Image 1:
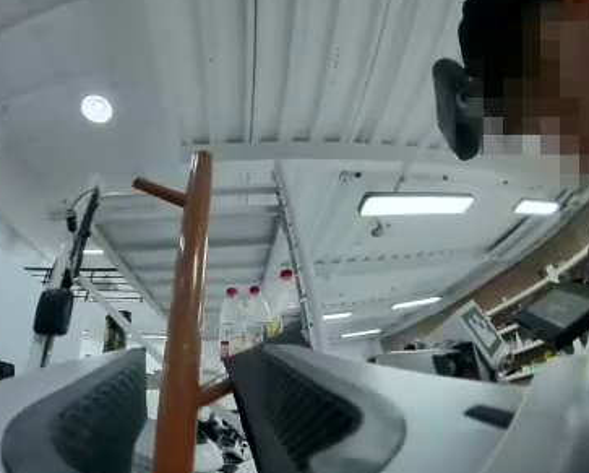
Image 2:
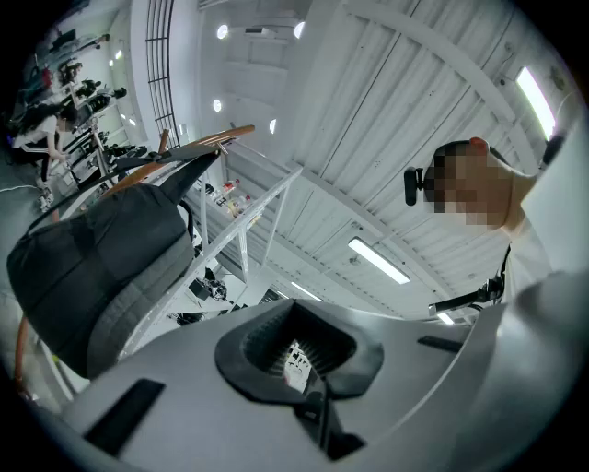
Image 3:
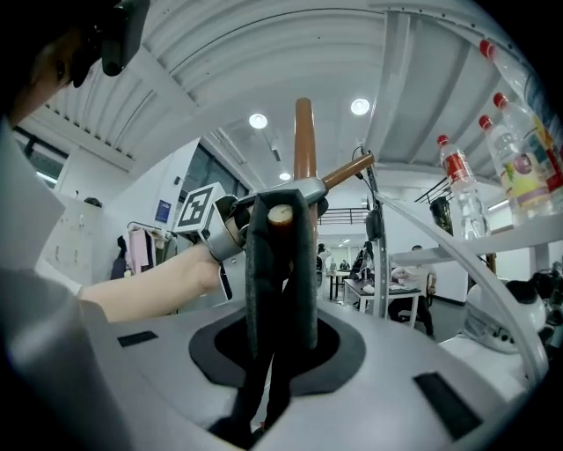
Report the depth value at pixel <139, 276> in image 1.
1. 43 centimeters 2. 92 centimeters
2.

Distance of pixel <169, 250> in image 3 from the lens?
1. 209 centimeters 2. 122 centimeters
1.

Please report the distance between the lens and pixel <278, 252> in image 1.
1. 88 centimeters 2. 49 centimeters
1.

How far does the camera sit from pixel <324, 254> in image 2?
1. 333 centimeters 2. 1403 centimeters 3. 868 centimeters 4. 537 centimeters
1.

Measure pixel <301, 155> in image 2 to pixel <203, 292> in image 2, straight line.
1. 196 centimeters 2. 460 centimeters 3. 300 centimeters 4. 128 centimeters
1.

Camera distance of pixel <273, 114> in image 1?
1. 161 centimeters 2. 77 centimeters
1.

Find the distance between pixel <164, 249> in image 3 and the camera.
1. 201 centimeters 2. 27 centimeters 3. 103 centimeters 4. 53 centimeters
1.

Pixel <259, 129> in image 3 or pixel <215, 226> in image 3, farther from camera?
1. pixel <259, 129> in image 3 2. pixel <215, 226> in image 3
1.

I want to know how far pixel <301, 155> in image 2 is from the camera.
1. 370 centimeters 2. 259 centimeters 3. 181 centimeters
3.

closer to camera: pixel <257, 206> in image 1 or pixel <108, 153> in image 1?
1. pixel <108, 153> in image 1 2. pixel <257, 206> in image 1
2.

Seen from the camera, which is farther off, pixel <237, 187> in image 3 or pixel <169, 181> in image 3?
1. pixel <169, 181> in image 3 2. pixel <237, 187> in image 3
2.

